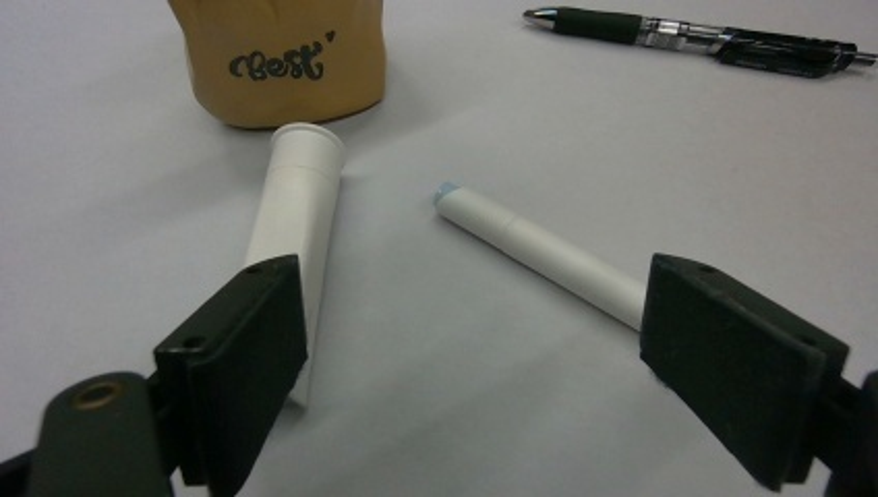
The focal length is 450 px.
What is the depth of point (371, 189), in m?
0.172
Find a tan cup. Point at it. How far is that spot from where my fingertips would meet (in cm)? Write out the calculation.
Where the fingertips would meet: at (479, 274), depth: about 11.2 cm
Tan cup: at (280, 54), depth: about 15.7 cm
Ahead = object depth - fingertip depth = 15.7 - 11.2 = 4.5 cm
Right of the fingertips: about -6.6 cm
Down from the fingertips: about -7.5 cm
Total distance = sqrt(ahead^2 + right^2 + down^2) = sqrt(4.5^2 + (-6.6)^2 + (-7.5)^2) = 11.0 cm
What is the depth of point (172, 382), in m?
0.061
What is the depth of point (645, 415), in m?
0.122
